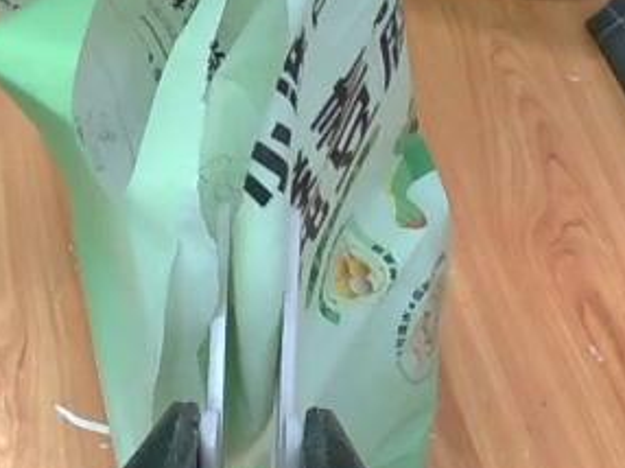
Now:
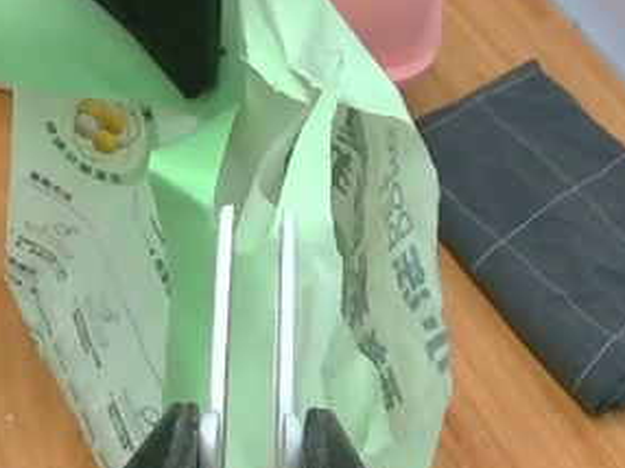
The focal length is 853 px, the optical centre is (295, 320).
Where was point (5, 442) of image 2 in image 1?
hidden
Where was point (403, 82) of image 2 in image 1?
out of view
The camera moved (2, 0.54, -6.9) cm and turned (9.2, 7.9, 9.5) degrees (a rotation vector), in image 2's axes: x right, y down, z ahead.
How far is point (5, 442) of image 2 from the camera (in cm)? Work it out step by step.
In image 1: hidden, so can't triangulate
Depth by eye: about 43.1 cm
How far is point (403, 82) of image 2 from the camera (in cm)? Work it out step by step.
In image 1: out of view, so can't triangulate
Depth by eye: about 53.4 cm
